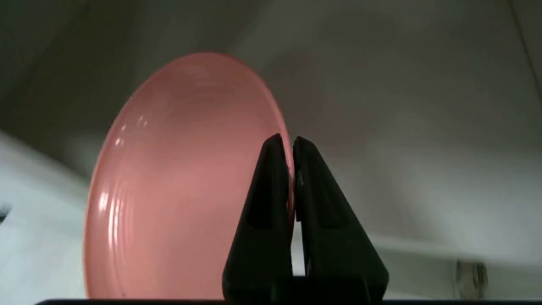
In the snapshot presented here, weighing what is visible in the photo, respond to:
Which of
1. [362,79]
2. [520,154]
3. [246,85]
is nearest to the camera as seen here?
[246,85]

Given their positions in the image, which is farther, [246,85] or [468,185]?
[468,185]

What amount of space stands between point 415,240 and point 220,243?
0.13 meters

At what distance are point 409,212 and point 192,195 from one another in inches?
5.72

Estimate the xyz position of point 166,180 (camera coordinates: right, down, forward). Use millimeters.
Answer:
(-66, 16, 178)

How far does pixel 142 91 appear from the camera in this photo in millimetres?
179

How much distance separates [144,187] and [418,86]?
0.744ft

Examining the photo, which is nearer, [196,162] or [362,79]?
[196,162]

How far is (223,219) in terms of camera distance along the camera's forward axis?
15.5cm

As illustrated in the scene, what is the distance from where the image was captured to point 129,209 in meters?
0.18

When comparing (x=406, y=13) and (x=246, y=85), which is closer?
(x=246, y=85)

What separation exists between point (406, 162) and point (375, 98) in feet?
0.21

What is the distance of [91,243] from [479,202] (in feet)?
0.81

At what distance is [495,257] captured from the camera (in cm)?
16.7

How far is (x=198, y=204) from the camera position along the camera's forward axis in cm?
16.5

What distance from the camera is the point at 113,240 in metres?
0.17

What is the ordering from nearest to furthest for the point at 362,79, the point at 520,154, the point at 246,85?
the point at 246,85 < the point at 520,154 < the point at 362,79

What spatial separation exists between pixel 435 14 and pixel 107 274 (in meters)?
0.34

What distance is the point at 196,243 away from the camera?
16.0 cm

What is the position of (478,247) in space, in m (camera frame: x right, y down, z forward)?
(0.129, 0.057, 0.171)

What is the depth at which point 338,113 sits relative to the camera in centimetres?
24.3

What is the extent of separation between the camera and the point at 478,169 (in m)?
0.19

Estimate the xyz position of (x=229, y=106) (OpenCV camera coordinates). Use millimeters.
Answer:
(-22, -26, 153)
